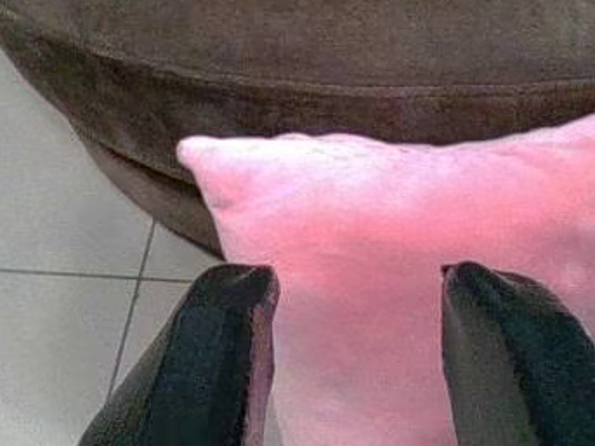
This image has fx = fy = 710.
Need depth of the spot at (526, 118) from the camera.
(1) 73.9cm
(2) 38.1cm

2

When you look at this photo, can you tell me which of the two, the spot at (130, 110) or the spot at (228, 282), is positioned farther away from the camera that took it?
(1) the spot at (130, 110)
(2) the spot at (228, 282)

1

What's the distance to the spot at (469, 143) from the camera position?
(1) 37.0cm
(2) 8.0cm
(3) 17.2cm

1

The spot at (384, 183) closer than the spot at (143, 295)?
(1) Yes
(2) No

1

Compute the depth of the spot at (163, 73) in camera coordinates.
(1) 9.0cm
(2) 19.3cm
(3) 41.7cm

3

